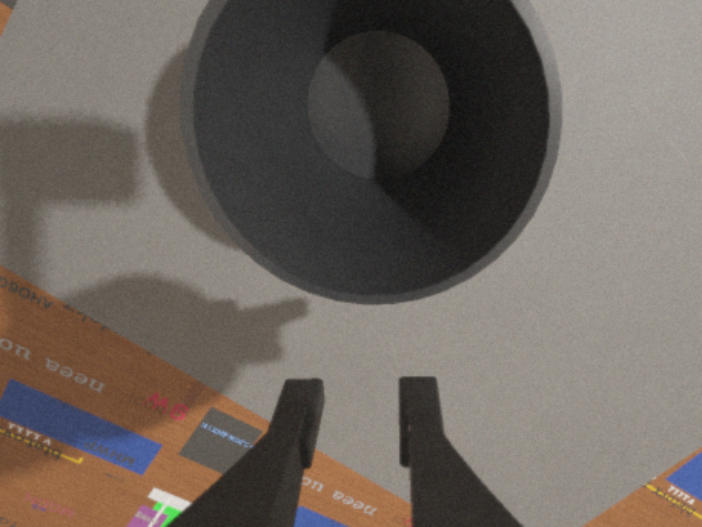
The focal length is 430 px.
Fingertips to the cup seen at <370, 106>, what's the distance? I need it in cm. 10.9 cm
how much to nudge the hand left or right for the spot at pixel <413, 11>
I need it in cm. 1.6 cm to the right
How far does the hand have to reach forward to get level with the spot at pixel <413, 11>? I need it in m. 0.051 m
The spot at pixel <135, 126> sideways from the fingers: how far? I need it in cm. 9.7 cm to the left
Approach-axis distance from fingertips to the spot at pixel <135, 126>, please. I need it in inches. 3.4 in
